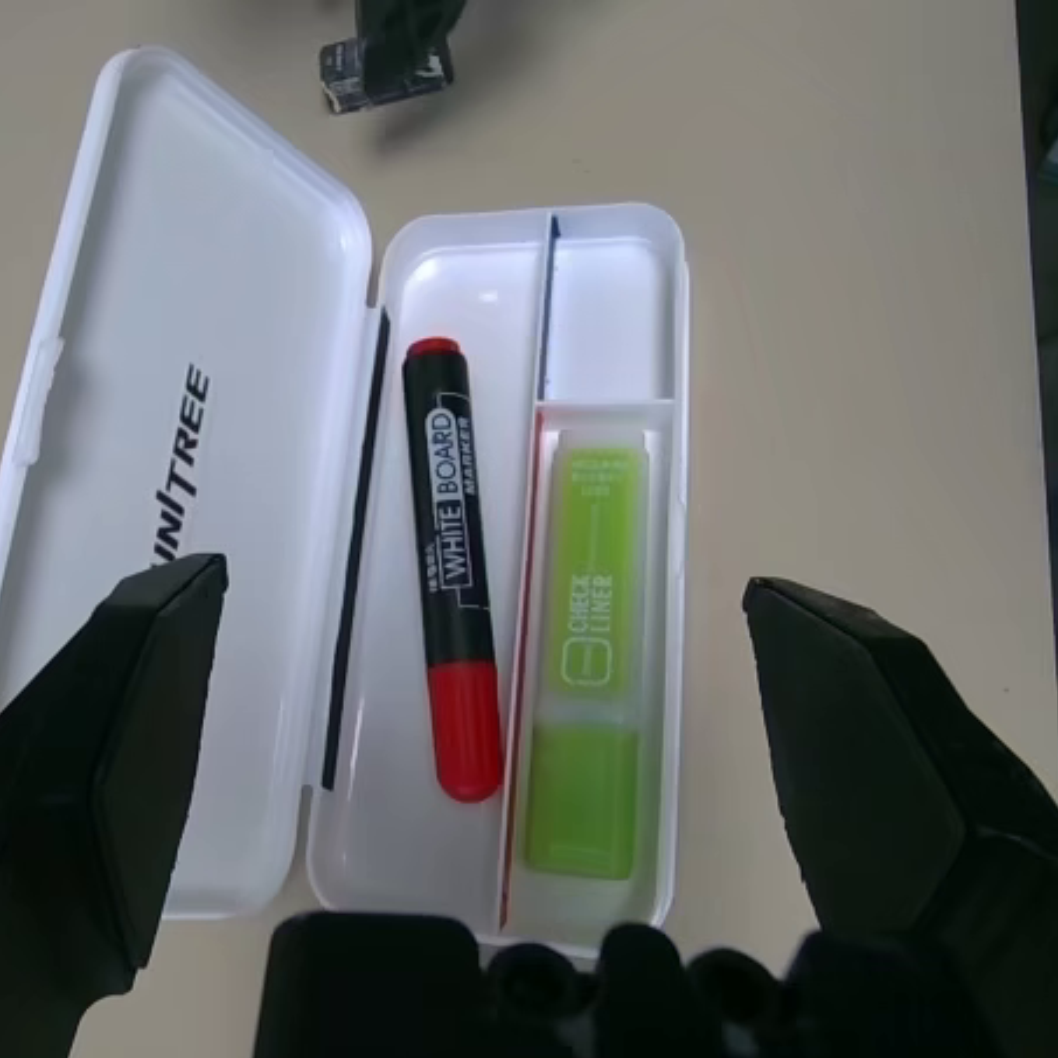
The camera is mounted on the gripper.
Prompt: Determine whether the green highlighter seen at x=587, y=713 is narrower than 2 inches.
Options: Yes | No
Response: Yes

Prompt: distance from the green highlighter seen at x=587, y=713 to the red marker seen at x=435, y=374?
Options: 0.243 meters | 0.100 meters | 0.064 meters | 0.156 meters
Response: 0.100 meters

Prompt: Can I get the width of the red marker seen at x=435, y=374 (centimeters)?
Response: 1.6 centimeters

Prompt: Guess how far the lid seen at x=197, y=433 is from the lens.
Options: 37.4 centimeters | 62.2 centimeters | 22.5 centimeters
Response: 22.5 centimeters

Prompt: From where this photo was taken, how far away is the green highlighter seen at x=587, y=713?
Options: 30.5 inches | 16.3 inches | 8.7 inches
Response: 8.7 inches

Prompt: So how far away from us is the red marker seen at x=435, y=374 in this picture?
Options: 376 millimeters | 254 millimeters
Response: 254 millimeters

